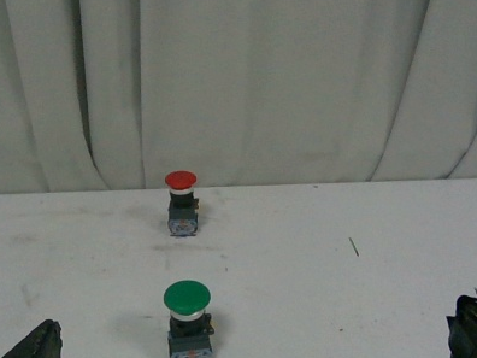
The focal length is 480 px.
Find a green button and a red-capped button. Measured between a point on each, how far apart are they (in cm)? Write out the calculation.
Green button: at (187, 298), depth ≈ 38.4 cm
Red-capped button: at (181, 179), depth ≈ 57.3 cm
Offset across the image ≈ 11.0 cm
Depth offset = 57.3 − 38.4 = 18.9 cm
Total distance = √(offset across the image² + depth offset²) = √(11.0² + 18.9²) = 21.9 cm
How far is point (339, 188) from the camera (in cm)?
69.4
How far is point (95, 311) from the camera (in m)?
0.49
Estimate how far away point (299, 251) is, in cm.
56.6
